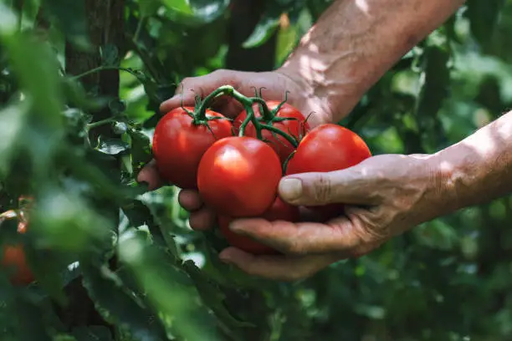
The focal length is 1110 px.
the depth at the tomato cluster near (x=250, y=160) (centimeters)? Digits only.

81.7

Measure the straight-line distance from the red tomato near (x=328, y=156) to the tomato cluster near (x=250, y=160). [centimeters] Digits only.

7.0

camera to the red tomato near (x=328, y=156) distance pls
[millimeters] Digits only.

854

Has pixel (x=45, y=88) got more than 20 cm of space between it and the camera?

Yep

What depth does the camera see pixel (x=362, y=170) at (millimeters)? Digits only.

849

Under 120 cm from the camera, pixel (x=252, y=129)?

Yep

